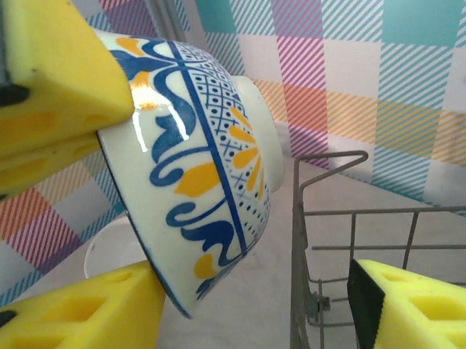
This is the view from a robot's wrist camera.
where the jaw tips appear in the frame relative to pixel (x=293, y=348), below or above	above
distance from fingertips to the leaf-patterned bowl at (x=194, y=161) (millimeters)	39
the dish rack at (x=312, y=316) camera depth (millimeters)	396
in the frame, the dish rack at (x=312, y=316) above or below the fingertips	below
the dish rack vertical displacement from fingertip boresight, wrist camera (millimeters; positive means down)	283
